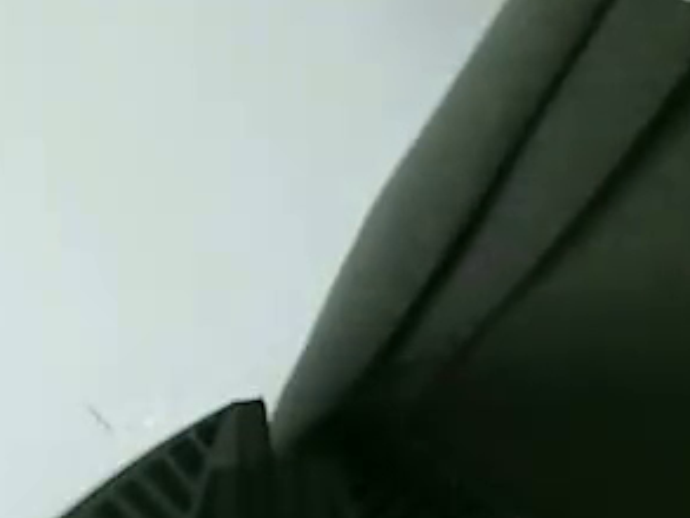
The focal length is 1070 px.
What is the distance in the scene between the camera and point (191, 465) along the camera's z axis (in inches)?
4.83

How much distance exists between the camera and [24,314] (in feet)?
0.949

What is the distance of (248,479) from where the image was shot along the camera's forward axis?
12.2cm

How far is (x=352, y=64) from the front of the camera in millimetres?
266

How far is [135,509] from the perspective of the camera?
11.2 centimetres

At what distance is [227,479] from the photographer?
4.77 inches

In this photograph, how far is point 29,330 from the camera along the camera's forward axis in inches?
11.38
